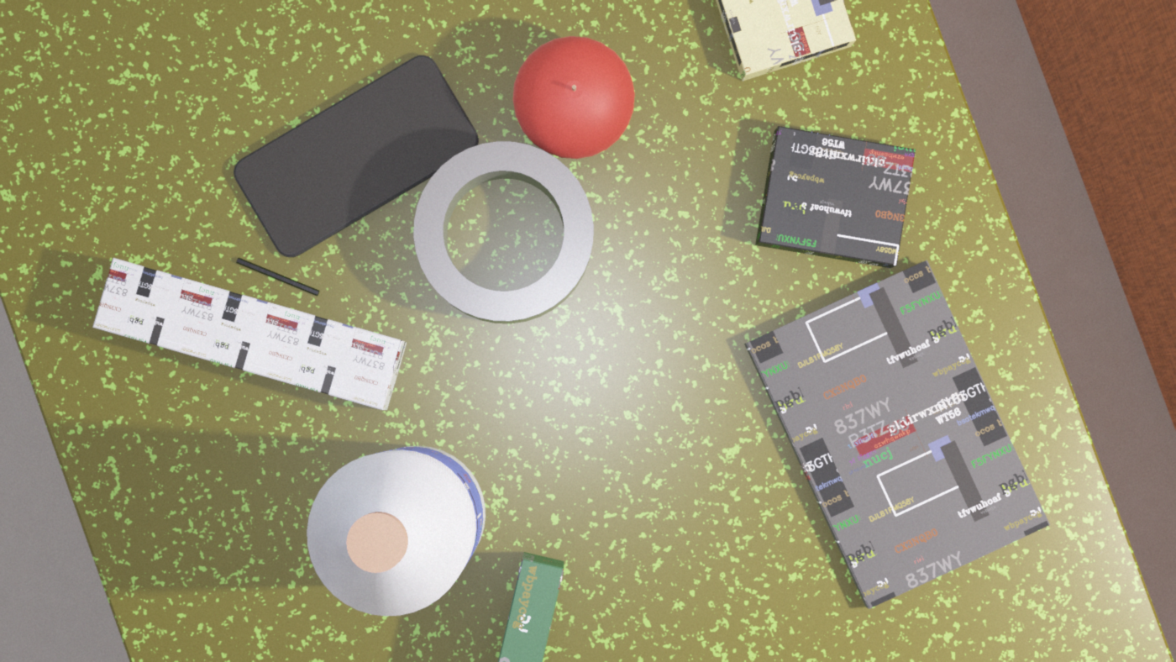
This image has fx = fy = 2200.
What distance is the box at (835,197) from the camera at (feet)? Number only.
4.6
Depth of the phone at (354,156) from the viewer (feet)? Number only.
4.6
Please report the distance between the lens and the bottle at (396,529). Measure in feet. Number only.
3.6
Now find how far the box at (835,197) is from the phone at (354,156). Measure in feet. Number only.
1.0
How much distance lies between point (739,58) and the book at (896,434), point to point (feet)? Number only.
0.9
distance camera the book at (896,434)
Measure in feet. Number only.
4.6
